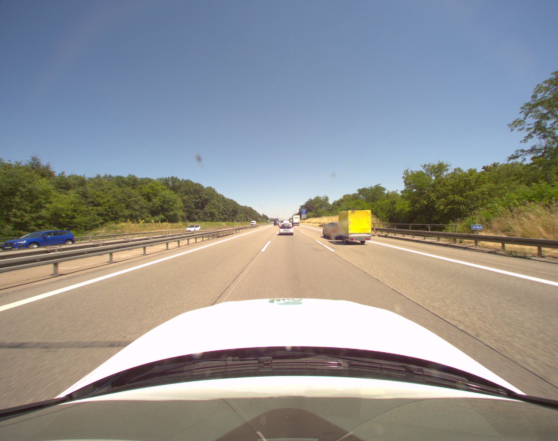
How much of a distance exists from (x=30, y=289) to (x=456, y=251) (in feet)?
50.2

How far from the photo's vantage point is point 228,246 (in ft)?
43.6

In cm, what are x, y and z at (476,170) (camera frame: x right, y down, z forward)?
(2935, -727, 3173)

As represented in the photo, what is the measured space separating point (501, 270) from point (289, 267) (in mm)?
6583

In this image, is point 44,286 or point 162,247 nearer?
point 44,286

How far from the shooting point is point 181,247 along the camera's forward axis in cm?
1306

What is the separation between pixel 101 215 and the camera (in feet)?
175

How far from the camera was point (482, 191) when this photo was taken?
25860mm

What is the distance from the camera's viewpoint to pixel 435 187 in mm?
31772

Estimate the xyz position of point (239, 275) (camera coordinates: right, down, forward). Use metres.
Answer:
(-1.23, 1.60, 5.98)

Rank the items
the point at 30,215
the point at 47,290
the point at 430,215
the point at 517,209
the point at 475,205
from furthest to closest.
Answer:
the point at 30,215
the point at 430,215
the point at 475,205
the point at 517,209
the point at 47,290

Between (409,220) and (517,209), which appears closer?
(517,209)

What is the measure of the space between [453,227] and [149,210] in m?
76.0

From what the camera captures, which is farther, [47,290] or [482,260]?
[482,260]

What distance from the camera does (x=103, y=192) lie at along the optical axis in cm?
5262

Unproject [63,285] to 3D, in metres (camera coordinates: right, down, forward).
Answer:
(-5.52, 1.64, 5.24)

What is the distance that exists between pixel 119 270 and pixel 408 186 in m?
36.5

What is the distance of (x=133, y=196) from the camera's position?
58581 millimetres

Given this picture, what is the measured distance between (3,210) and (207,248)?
144 ft

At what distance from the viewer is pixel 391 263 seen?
762 centimetres

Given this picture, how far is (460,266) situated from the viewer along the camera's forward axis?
6859 millimetres

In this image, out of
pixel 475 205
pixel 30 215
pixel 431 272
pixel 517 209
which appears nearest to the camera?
pixel 431 272

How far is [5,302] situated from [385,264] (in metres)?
9.64
